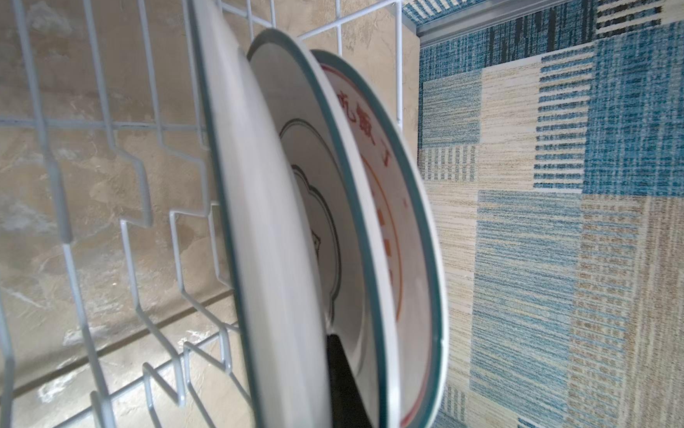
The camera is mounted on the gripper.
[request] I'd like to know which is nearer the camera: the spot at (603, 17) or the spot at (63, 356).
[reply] The spot at (63, 356)
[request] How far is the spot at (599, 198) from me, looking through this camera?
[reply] ~17.5 in
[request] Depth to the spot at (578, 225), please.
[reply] ~18.3 in
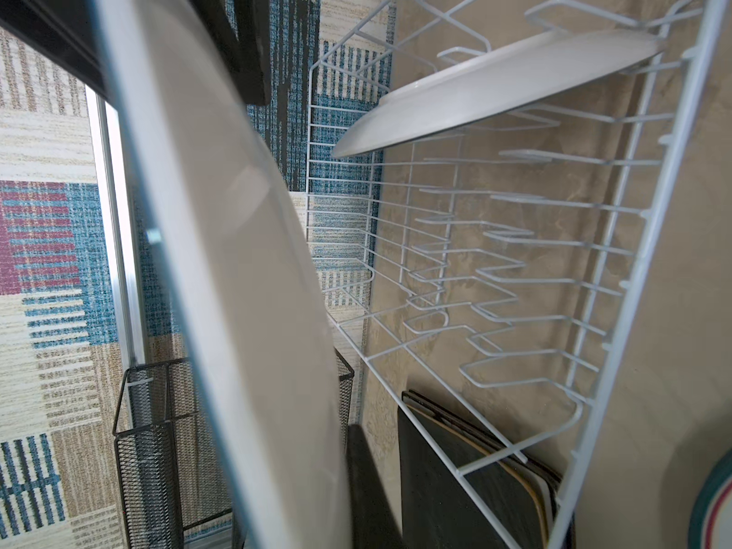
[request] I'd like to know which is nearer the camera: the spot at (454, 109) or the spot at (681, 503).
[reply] The spot at (454, 109)
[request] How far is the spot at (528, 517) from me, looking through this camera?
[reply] ~2.8 in
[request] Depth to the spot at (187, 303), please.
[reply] ~2.0 in
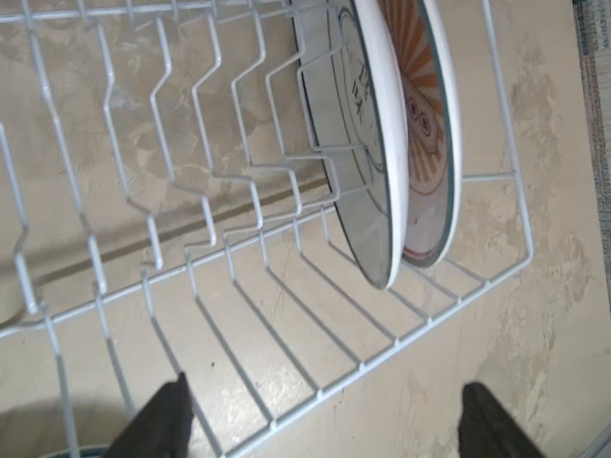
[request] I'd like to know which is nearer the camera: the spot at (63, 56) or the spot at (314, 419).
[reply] The spot at (63, 56)
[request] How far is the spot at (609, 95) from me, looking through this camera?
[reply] ~21.8 in
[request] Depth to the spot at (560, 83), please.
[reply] ~19.6 in
